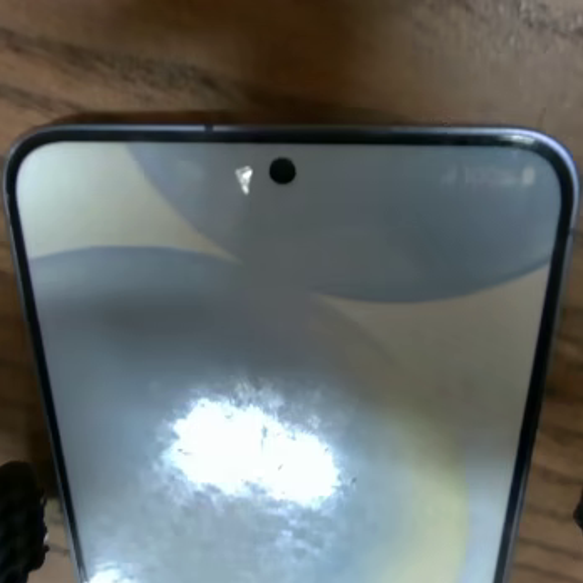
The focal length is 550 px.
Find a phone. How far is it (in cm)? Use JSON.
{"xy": [292, 278], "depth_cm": 8.0}
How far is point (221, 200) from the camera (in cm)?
7.7
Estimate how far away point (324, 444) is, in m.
0.090
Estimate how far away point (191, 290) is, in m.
0.081
